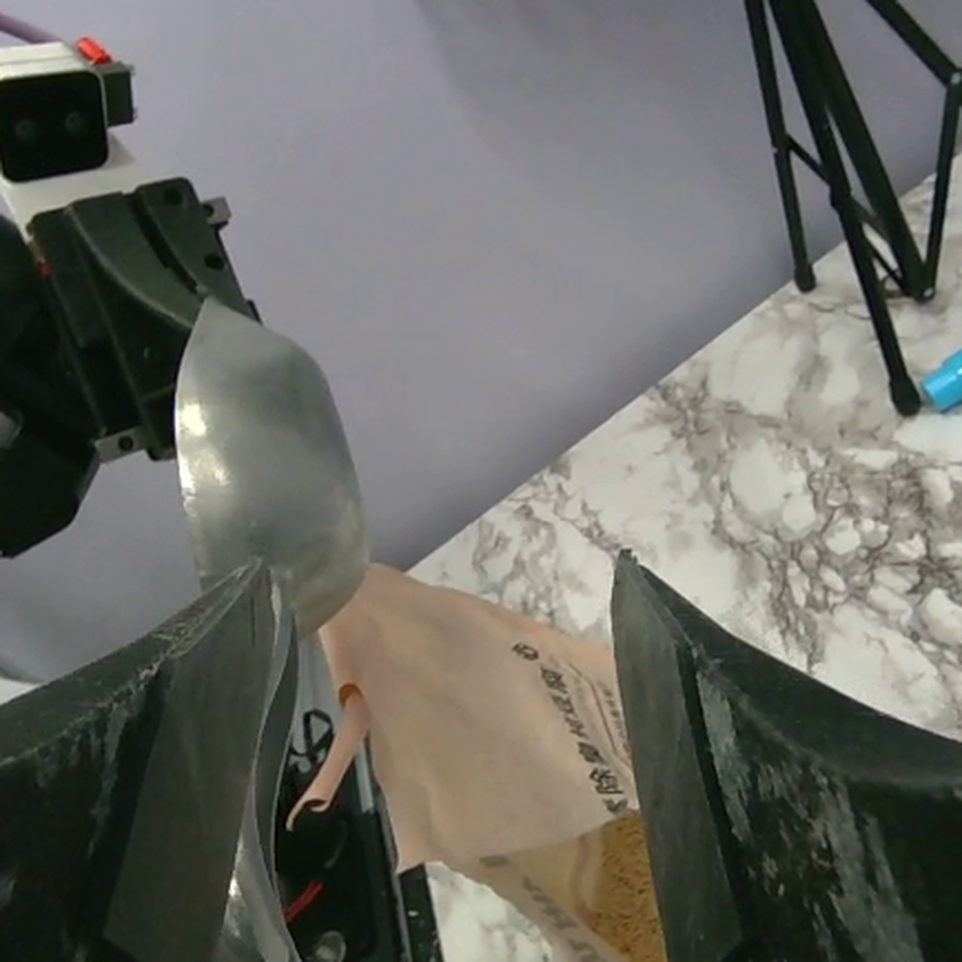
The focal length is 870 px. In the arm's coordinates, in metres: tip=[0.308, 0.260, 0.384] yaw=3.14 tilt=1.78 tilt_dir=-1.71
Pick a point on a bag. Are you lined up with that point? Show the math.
Bag: at (488, 717)
Going straight down, the gripper lands: below the image
Gap right in the image ≈ -0.078 m
Gap up in the image ≈ 0.097 m
Image right, in the arm's axes = (cos(yaw), sin(yaw)) = (cos(3.14), sin(3.14)) = (-1.000, 0.002)
Image up, in the arm's axes = (-sin(yaw), cos(yaw)) = (-0.002, -1.000)
Move = gap right · image right + gap up · image up = -0.078 · (-1.000, 0.002) + 0.097 · (-0.002, -1.000) = (0.078, -0.097) m
Goal = tip + move = (0.308, 0.260) + (0.078, -0.097) = (0.386, 0.163) m
Distance to move = √(0.078² + (-0.097)²) = 0.124 m
Lined up (within 0.02 m)? 0.124 ≥ 0.02, so no
